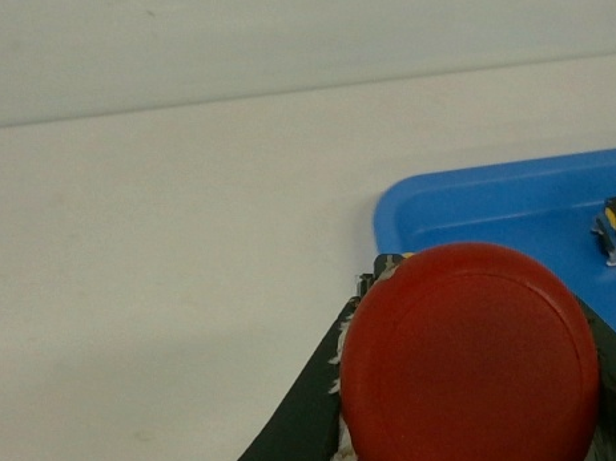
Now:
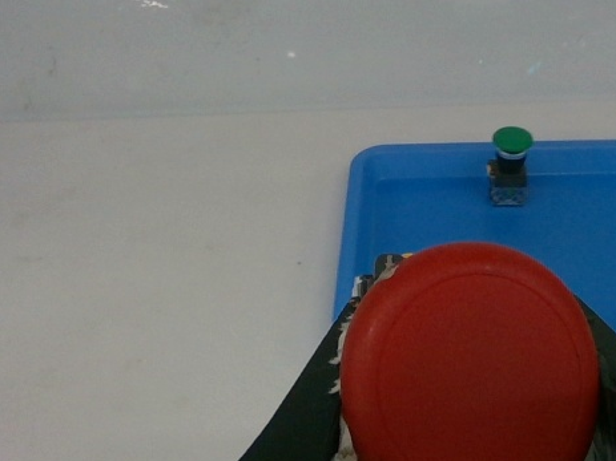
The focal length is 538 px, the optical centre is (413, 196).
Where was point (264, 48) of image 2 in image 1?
out of view
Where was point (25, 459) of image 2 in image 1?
out of view
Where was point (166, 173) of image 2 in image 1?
[21, 259]
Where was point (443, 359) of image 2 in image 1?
moved
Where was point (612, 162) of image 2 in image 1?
out of view
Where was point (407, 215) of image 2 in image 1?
hidden
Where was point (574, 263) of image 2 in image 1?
out of view
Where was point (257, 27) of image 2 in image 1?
out of view
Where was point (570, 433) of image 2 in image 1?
on the gripper
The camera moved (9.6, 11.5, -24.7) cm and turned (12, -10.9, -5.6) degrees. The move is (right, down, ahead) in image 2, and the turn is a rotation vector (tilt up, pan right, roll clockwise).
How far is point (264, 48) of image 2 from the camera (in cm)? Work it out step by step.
Same point in image 1: out of view, so can't triangulate
Estimated depth ≈ 68.5 cm
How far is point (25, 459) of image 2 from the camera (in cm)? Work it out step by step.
Same point in image 1: out of view, so can't triangulate
Estimated depth ≈ 36.1 cm
